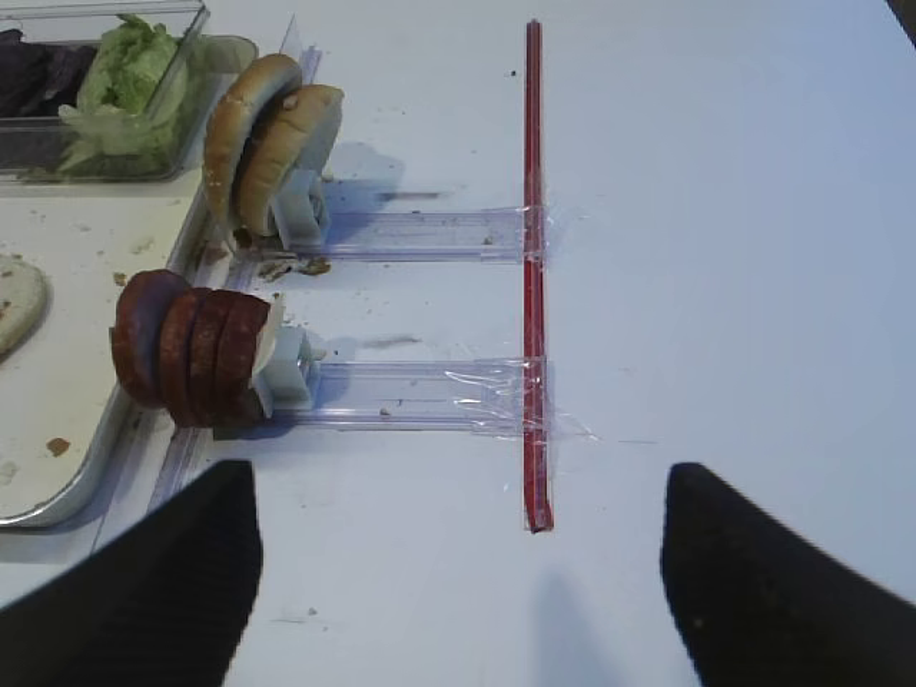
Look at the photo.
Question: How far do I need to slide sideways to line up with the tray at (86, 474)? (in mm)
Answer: 160 millimetres to the left

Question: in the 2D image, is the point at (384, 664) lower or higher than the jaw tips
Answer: lower

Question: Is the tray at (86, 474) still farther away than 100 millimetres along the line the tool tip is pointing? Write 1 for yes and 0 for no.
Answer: 1

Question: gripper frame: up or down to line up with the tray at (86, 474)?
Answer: down

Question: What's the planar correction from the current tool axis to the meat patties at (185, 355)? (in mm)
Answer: 115 millimetres to the left, 47 millimetres down

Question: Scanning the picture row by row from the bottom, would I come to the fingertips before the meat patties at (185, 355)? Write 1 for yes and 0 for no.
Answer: 1

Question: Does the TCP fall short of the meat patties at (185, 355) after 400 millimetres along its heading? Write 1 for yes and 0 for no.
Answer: 0

